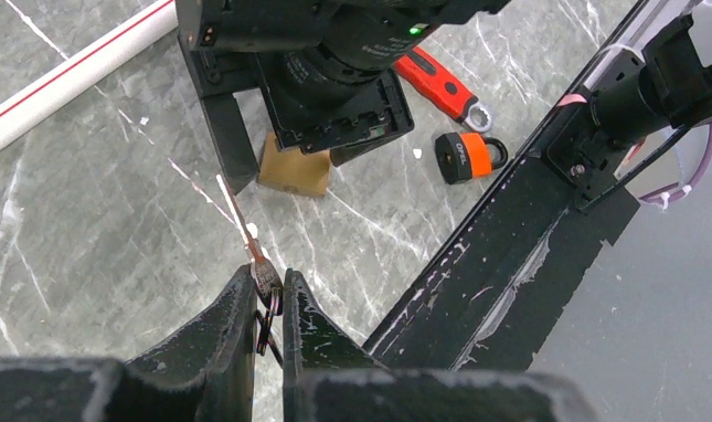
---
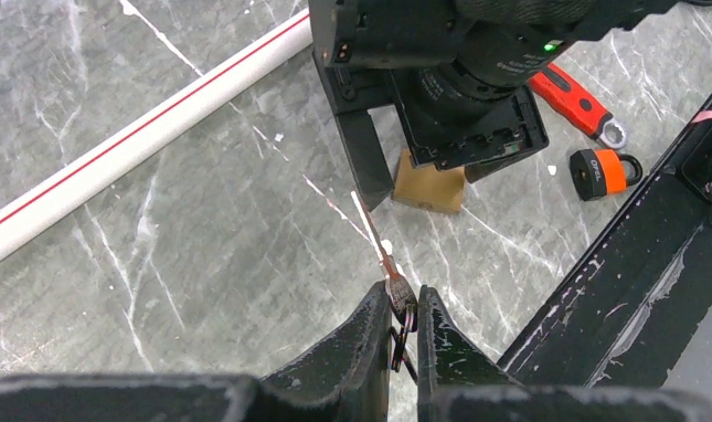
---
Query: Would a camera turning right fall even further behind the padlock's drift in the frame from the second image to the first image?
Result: Yes
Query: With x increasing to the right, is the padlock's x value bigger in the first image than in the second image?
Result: No
